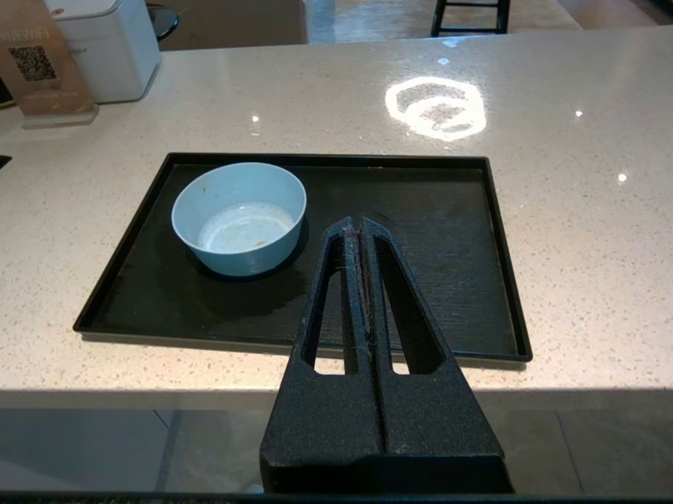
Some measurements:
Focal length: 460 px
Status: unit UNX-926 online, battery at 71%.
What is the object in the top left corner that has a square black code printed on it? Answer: It is a brown sign or packet with a QR code on it.
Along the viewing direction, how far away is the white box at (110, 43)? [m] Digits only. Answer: 0.581
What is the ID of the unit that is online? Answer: UNX-926
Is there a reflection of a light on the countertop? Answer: Yes, a bright ring-shaped reflection shows on the countertop.
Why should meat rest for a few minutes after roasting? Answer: Resting helps the meat keep its juices when it is cut.
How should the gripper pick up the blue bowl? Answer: Grip it gently by the rim and keep it level in case there is liquid inside.
